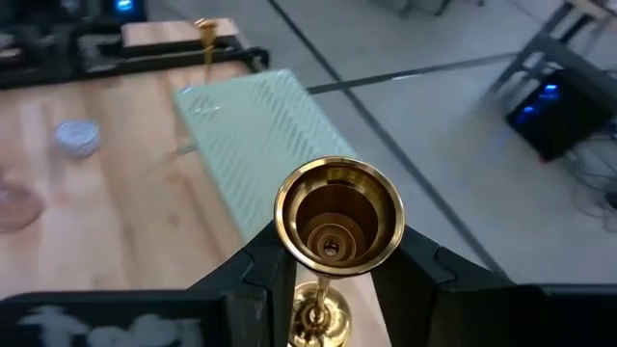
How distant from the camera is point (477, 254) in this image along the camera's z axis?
1652mm

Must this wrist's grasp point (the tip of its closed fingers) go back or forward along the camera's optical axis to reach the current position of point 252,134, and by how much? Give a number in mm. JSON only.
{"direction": "forward", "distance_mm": 367}

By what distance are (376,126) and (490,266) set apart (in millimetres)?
1040

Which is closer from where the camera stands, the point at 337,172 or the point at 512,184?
the point at 337,172

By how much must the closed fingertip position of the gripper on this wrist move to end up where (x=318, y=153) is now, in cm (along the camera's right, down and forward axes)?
(0.6, -4.9, 37.6)

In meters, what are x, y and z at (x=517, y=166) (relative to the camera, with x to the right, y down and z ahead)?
(1.476, -0.049, 2.187)

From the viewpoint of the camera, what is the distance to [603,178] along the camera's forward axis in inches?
89.56

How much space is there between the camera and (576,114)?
6.767ft

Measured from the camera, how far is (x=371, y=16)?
2976mm

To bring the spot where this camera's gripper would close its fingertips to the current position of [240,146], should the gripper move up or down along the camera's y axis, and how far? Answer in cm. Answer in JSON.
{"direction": "up", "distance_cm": 5.7}

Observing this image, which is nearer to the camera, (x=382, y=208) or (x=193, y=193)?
(x=382, y=208)

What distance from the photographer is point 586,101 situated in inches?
78.41

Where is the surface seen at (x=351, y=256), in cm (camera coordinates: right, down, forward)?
(1.4, 2.7, 10.1)

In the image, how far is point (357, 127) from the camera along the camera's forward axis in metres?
2.02

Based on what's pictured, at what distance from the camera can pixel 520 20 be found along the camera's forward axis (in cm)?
376.5

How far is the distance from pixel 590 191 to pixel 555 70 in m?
0.89

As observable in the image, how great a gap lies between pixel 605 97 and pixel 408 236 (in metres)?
2.65

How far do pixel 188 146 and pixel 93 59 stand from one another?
0.28 m

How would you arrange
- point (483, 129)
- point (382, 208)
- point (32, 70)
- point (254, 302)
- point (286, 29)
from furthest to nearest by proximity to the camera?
point (286, 29) → point (483, 129) → point (32, 70) → point (382, 208) → point (254, 302)

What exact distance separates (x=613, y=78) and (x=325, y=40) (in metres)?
1.97

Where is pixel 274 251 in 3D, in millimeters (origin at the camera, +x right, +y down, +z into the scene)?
(-8, 18, 74)

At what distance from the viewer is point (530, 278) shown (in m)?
1.65

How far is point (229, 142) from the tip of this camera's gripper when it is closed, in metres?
0.37

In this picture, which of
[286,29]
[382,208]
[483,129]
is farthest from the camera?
[286,29]

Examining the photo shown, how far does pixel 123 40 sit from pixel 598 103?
2573 mm

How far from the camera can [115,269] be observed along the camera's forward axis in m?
0.44

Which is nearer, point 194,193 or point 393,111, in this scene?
point 194,193
